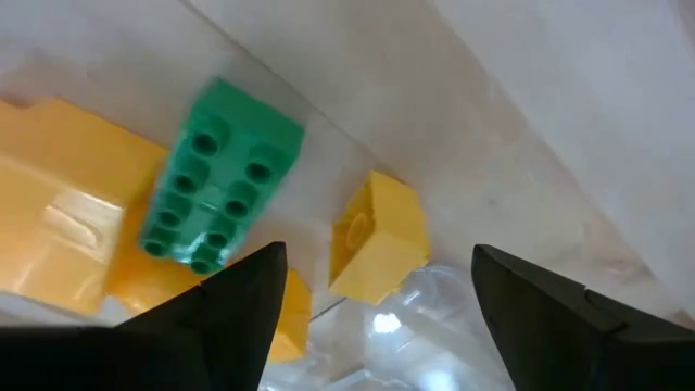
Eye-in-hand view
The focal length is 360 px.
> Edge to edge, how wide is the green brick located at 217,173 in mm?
Best guess: 31mm.
